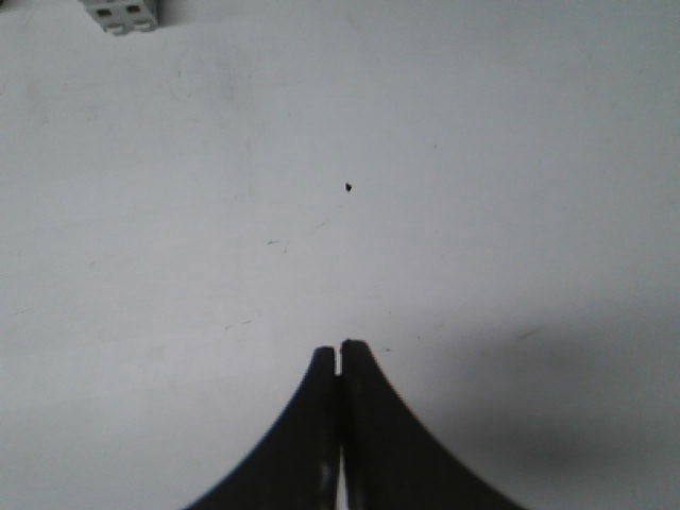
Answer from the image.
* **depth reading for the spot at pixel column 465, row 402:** 30.5cm
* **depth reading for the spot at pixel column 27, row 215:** 32.3cm
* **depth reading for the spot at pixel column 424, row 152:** 33.2cm
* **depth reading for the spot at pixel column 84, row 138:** 33.1cm
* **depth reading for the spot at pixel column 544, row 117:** 33.6cm
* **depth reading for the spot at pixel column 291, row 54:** 34.2cm
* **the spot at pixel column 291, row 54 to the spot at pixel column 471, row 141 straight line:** 12.9cm
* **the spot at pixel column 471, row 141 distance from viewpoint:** 33.3cm
